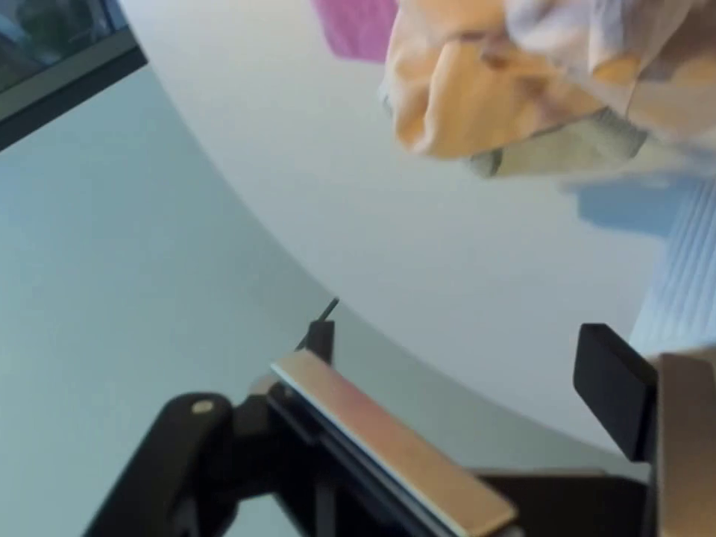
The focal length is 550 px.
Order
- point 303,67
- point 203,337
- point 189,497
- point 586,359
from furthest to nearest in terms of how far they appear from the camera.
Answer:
point 203,337
point 303,67
point 586,359
point 189,497

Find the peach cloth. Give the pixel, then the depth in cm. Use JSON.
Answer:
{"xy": [481, 96], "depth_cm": 23.4}

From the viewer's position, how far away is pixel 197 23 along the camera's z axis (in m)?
0.45

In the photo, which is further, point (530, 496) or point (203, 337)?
point (203, 337)

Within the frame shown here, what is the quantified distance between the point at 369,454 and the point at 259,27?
402 mm

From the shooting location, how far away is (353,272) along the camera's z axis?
0.56 m

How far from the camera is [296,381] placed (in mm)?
115

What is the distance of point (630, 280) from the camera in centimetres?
39.3

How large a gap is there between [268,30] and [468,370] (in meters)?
0.37

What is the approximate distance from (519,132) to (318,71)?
0.21 metres

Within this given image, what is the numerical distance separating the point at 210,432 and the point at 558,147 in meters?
0.31

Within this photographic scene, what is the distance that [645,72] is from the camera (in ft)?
0.68

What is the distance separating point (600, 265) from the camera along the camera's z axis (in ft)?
1.31

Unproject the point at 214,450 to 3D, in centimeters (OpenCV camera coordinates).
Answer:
(-2.5, 3.2, 9.7)

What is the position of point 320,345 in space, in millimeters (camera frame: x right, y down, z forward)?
(-10, 20, 141)

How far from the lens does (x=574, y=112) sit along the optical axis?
0.817ft

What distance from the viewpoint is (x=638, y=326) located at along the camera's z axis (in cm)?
25.3

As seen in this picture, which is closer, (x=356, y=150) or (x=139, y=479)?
(x=139, y=479)
